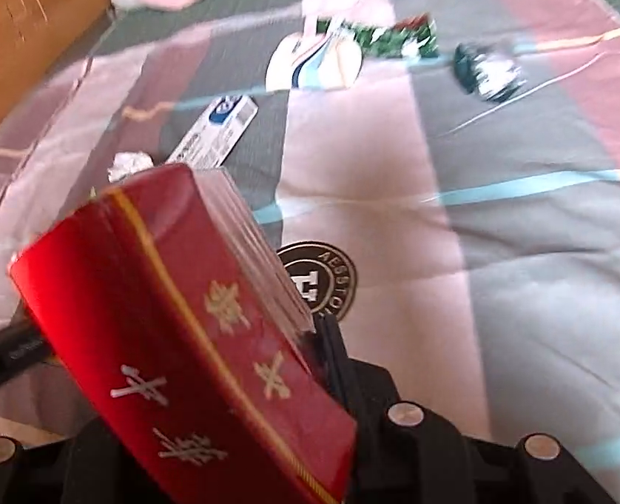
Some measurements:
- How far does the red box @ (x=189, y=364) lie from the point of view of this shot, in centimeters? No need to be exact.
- 6 cm or so.
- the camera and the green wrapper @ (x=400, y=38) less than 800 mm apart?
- Yes
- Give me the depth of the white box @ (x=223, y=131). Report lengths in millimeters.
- About 435 mm.
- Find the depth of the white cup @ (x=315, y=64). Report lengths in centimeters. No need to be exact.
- About 44 cm from the camera.
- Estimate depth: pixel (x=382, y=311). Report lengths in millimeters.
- Looks like 294 mm.
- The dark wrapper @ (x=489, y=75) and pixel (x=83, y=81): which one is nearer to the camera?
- The dark wrapper @ (x=489, y=75) is closer.
